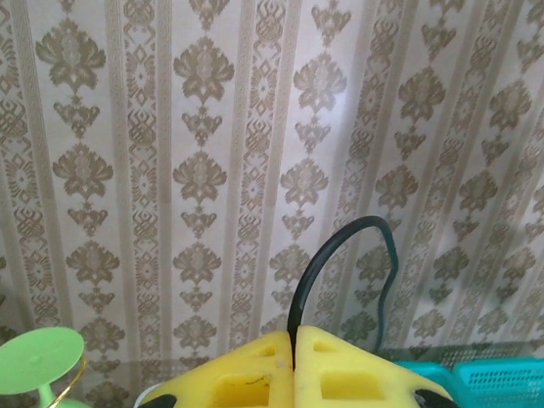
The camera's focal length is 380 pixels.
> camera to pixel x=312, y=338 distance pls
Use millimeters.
84
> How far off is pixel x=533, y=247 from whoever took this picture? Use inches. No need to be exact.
26
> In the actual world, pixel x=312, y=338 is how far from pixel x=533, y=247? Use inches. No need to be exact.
29
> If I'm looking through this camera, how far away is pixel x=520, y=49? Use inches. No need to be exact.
19
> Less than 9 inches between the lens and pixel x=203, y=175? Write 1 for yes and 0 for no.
0
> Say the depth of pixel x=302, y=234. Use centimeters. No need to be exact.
57
